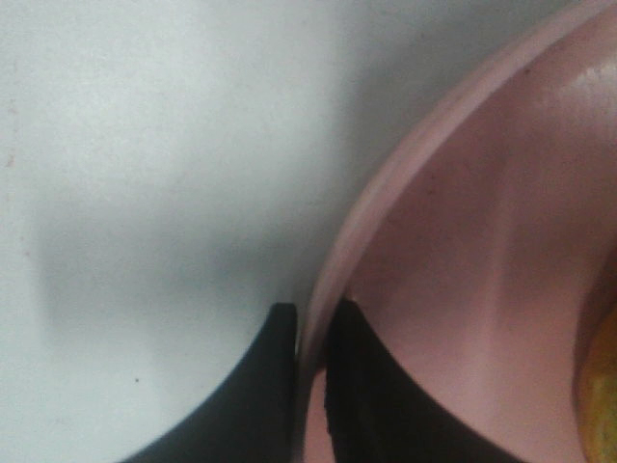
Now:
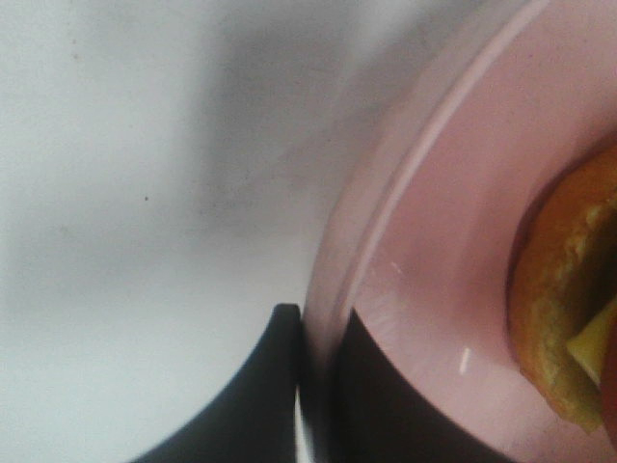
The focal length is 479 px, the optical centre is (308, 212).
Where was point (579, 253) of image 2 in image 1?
out of view
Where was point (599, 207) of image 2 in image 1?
out of view
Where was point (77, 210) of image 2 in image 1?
[59, 414]
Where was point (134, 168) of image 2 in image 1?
[109, 364]
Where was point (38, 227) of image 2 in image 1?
[24, 434]
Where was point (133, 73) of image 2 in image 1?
[84, 267]
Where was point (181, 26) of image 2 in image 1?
[128, 204]
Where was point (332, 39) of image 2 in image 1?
[329, 171]
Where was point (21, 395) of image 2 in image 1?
out of view
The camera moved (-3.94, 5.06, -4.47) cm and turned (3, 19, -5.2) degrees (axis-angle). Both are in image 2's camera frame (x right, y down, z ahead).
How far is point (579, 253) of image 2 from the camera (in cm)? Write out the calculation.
Match in image 1: out of view, so can't triangulate
Depth by eye ≈ 12.3 cm
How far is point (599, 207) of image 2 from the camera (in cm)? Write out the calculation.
Match in image 1: out of view, so can't triangulate
Depth by eye ≈ 12.1 cm
